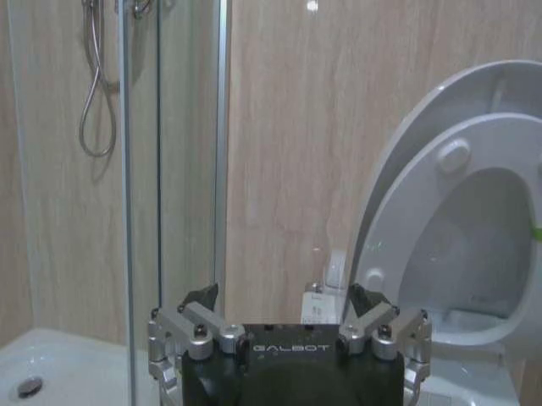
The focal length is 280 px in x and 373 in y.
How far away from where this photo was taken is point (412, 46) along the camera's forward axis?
0.835m

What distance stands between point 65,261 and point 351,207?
44.98 inches

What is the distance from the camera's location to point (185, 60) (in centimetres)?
70.6

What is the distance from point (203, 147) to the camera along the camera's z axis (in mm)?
871

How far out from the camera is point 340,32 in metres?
0.867

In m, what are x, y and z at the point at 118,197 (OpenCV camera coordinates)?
(-0.576, -0.028, 1.035)

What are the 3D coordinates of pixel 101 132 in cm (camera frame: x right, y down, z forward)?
(-64.0, -21.3, 103.3)

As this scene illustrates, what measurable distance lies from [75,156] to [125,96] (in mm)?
746

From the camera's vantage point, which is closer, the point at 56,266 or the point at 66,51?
the point at 66,51

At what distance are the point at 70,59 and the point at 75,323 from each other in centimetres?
79.3

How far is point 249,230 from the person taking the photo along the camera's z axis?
96.4cm

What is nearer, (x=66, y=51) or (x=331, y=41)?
(x=331, y=41)

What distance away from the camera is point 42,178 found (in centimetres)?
109.8

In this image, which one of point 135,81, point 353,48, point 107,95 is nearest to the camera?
point 135,81

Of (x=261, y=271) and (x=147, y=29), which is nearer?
(x=147, y=29)

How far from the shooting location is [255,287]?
0.968 metres

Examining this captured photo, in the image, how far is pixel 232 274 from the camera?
3.213 feet

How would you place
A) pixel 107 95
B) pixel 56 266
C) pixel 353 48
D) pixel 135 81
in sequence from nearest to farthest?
pixel 135 81 < pixel 353 48 < pixel 107 95 < pixel 56 266

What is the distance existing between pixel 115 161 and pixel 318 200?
0.749 metres

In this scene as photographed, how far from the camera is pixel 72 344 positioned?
1143mm

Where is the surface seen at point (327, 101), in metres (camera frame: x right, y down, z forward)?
(0.187, -0.260, 0.895)

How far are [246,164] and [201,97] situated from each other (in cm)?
22.0

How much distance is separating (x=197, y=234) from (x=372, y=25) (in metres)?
0.744
